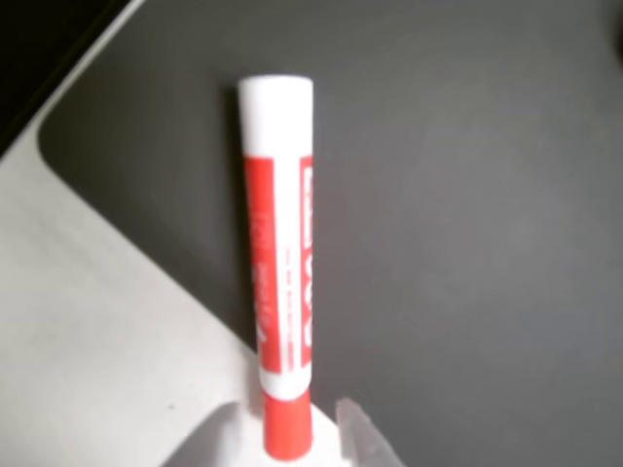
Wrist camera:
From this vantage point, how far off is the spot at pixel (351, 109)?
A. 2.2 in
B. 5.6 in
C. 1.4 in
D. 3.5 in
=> D
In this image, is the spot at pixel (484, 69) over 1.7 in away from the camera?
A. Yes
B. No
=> A
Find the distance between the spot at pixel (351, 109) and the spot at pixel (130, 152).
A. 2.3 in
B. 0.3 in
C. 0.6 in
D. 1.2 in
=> A
